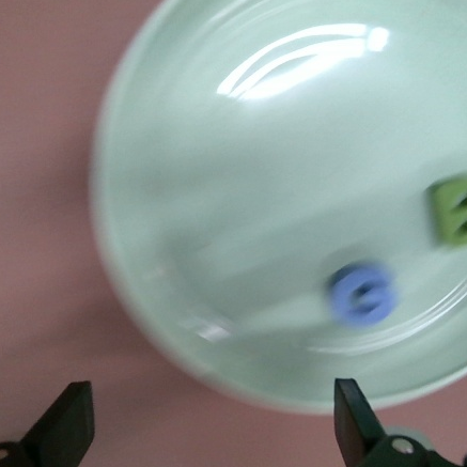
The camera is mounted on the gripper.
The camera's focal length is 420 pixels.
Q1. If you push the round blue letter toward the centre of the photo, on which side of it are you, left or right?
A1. right

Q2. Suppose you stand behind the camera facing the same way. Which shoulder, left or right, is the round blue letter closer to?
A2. right

